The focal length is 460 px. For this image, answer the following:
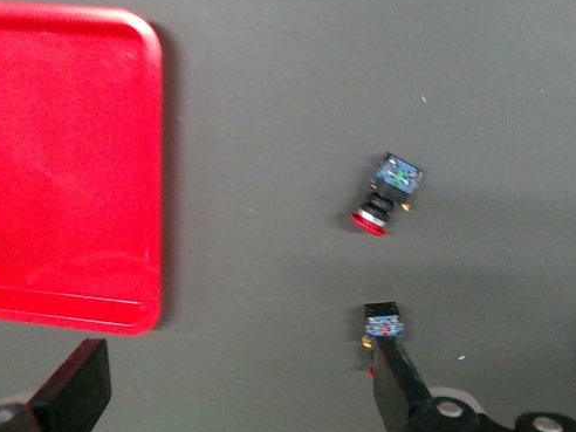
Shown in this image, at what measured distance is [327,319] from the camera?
1.655ft

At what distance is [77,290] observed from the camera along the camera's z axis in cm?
51.3

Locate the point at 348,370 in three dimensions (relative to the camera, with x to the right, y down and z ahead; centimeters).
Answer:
(6.8, 17.4, 52.2)

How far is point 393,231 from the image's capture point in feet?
1.541

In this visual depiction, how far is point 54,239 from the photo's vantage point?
0.495 m

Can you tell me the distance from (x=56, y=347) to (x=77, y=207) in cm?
18.3

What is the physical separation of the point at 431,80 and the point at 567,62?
4.73 inches

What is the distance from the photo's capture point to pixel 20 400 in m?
0.565

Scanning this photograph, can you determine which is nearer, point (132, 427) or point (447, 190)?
point (447, 190)

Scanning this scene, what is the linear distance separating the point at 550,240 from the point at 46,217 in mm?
530

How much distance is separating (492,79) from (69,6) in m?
0.407

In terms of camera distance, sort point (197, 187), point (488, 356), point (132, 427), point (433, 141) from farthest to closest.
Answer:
point (132, 427) → point (488, 356) → point (197, 187) → point (433, 141)

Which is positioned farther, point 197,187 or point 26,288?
point 26,288

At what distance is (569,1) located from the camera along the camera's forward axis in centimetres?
39.6

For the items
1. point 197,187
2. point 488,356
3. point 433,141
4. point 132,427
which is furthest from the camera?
point 132,427

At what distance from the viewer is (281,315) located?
0.506m

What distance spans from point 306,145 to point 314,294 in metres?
0.162

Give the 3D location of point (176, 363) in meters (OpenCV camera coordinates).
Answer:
(-0.131, 0.173, 0.534)

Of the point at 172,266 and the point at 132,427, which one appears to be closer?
the point at 172,266

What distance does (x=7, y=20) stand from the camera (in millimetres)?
411

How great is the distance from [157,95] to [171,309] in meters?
0.240

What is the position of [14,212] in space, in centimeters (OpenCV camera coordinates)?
(-30.3, -0.4, 48.9)

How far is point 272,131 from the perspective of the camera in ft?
1.463
